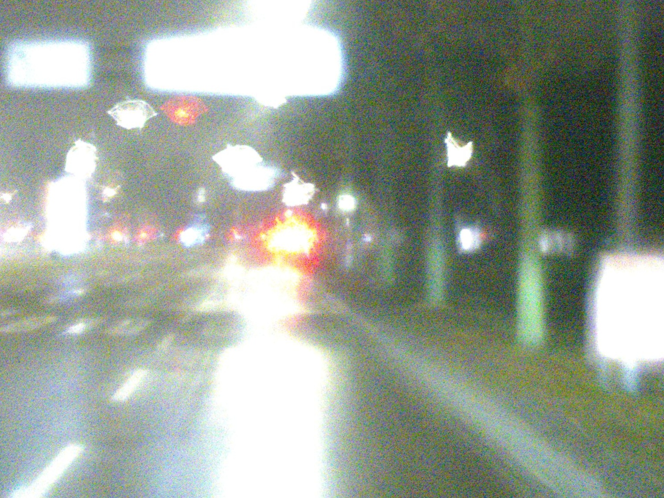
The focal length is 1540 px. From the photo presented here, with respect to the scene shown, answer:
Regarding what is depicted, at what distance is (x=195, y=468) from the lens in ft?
140

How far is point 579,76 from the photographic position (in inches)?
713

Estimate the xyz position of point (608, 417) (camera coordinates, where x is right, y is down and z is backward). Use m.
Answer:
(2.09, 1.26, -11.70)

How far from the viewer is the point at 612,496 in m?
8.38

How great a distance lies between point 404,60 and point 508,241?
25956mm

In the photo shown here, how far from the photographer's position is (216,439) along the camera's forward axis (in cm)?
4292

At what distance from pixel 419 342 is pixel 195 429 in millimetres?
23525

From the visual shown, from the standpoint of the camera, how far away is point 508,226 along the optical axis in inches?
2476

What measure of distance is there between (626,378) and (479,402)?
3.16 metres

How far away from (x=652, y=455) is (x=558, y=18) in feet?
31.1

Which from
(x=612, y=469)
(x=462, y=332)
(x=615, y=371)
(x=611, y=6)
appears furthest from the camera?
(x=462, y=332)

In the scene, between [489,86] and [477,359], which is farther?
[489,86]

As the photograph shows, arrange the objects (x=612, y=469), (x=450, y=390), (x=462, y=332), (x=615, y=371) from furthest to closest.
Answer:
(x=462, y=332)
(x=615, y=371)
(x=450, y=390)
(x=612, y=469)

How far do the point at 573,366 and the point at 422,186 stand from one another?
2621 centimetres

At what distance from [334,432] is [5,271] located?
443 inches

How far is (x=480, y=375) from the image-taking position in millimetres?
15084

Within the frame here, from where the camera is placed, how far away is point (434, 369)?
1645 cm

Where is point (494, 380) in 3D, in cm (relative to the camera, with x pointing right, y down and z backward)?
(153, 124, -1460)

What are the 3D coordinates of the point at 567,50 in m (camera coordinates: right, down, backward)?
(2.81, -2.35, -18.49)

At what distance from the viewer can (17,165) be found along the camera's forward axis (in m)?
42.5

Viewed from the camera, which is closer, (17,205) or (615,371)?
(615,371)

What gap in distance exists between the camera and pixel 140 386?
1507cm

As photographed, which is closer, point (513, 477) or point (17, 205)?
point (513, 477)
